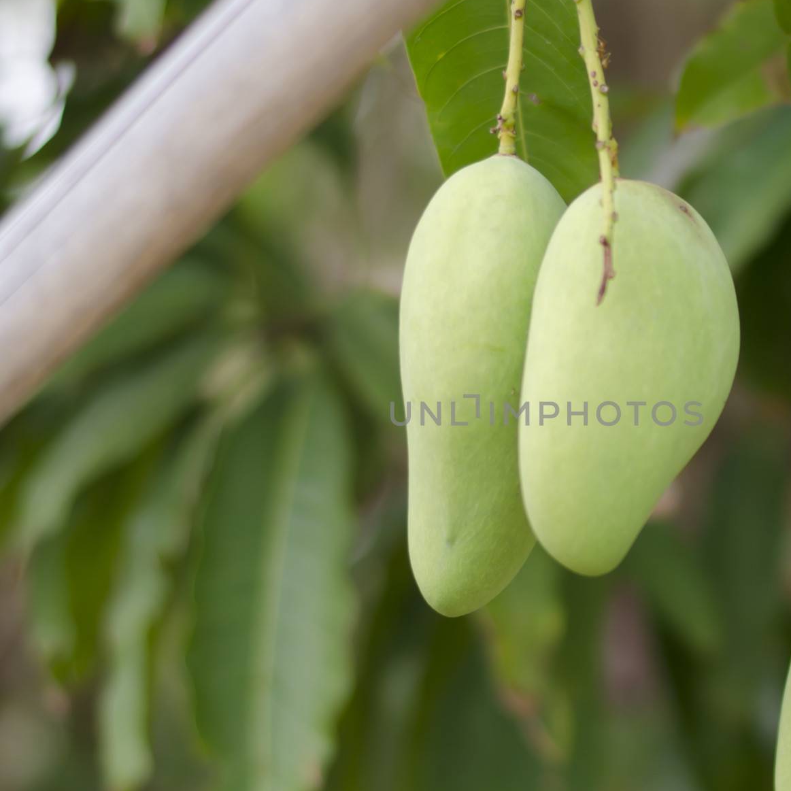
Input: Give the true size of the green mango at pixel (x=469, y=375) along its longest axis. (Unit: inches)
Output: About 5.0 inches
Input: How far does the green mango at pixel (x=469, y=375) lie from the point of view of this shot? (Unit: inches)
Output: About 19.7 inches
